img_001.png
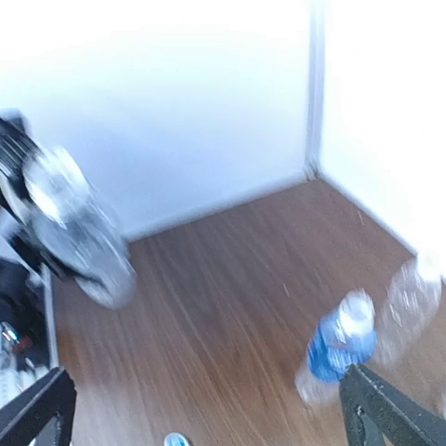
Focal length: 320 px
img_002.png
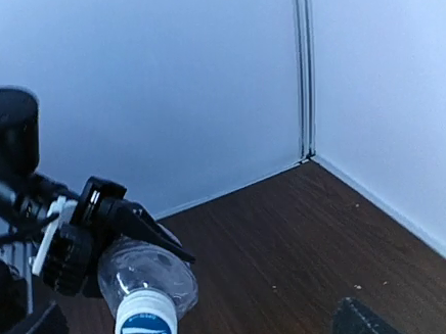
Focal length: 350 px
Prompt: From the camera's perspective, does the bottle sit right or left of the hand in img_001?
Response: right

